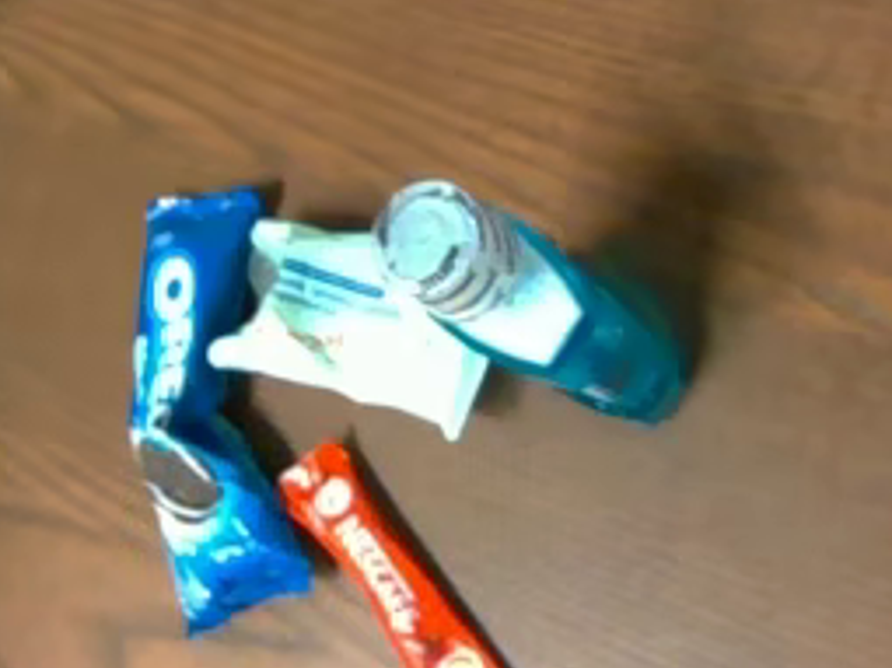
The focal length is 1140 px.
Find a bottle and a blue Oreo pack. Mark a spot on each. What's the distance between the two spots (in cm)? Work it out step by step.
Bottle: at (543, 316), depth ~ 31.7 cm
Blue Oreo pack: at (225, 529), depth ~ 45.0 cm
Offset across the image ~ 15.3 cm
Depth offset = 45.0 - 31.7 = 13.3 cm
Distance = sqrt(offset across the image**2 + depth offset**2) = sqrt(15.3**2 + 13.3**2) = 20.3 cm
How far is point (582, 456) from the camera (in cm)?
43.4
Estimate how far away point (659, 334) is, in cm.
42.4
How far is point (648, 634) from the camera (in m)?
0.404
